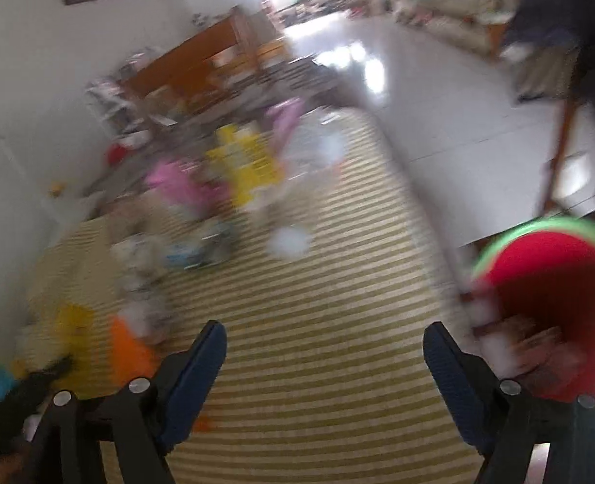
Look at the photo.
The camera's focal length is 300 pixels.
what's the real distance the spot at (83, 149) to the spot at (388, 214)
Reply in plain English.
roughly 1207 millimeters
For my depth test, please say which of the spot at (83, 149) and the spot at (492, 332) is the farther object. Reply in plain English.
The spot at (83, 149) is further.
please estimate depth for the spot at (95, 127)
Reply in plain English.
The depth is 1013 millimeters.
